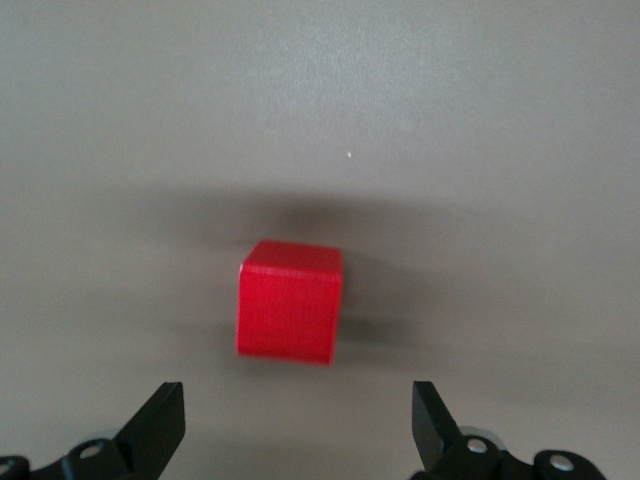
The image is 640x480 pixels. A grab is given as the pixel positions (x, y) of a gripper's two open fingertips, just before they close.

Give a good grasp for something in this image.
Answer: [[228, 287], [356, 299]]

